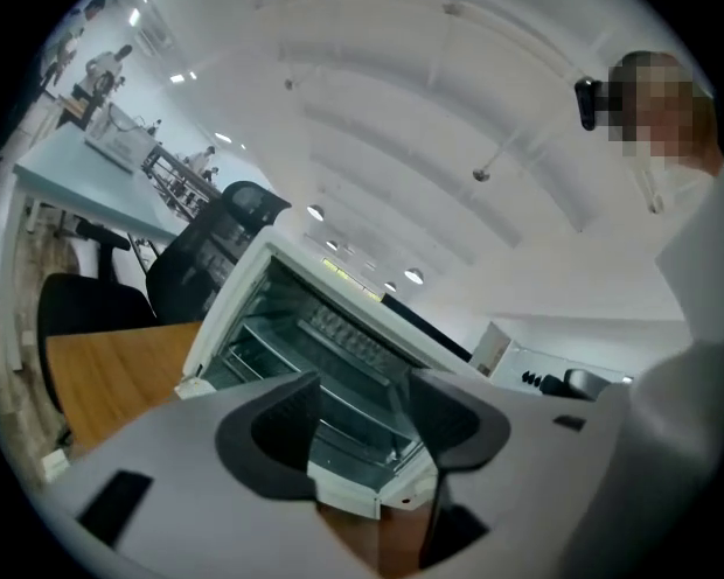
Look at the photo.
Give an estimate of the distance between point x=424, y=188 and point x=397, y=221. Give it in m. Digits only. 1.31
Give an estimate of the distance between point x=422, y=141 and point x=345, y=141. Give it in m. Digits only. 1.71
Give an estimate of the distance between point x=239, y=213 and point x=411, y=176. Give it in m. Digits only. 3.39
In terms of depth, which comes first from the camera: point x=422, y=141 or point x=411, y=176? point x=422, y=141
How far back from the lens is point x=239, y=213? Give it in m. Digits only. 0.57
